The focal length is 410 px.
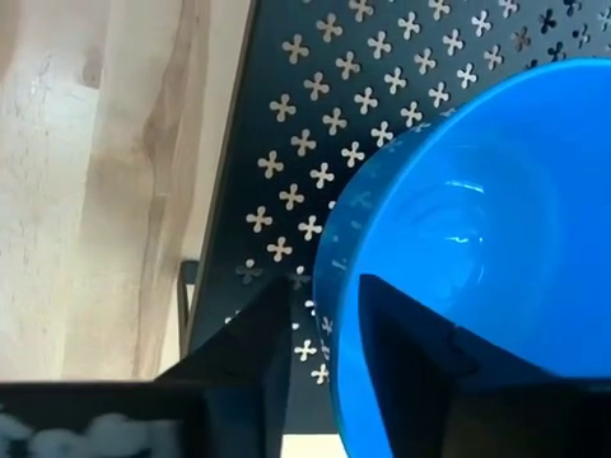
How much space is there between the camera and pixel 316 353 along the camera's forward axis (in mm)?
138

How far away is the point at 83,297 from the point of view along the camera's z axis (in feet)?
0.784

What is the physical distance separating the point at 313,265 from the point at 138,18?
0.578 ft

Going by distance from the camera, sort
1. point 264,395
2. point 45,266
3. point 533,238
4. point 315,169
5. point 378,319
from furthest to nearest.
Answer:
point 45,266 > point 533,238 > point 315,169 > point 378,319 > point 264,395

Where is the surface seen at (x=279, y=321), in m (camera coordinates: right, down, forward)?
(-0.005, 0.017, 0.078)

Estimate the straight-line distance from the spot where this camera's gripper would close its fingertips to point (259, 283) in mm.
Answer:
27

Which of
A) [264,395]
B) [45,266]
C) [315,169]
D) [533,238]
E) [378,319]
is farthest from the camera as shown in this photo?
[45,266]

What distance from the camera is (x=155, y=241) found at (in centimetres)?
24.5

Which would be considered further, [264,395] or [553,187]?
[553,187]

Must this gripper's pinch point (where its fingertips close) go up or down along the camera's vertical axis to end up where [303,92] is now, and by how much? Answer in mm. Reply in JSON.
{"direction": "up", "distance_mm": 57}

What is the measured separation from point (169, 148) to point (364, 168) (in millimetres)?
154

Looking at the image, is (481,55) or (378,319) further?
(481,55)

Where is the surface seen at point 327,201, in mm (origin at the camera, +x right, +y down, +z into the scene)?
(7, -8, 127)

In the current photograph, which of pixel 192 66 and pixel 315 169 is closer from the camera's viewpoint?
pixel 315 169

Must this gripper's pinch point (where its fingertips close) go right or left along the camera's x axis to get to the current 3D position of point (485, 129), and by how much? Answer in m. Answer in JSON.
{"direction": "right", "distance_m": 0.044}

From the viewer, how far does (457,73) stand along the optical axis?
131 millimetres

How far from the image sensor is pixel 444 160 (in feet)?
0.417

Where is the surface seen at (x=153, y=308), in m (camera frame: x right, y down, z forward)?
(-0.094, 0.049, 0.254)

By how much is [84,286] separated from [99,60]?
0.127m

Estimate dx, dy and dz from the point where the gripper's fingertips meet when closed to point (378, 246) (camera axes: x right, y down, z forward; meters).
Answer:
(0.015, -0.013, 0.019)

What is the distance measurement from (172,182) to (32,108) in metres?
0.079

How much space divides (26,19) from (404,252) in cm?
21.5

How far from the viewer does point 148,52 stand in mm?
221

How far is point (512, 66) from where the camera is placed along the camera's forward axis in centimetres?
13.6

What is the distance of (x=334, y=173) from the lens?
12.5 centimetres

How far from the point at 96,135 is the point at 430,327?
213 mm

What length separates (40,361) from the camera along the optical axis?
0.239 m
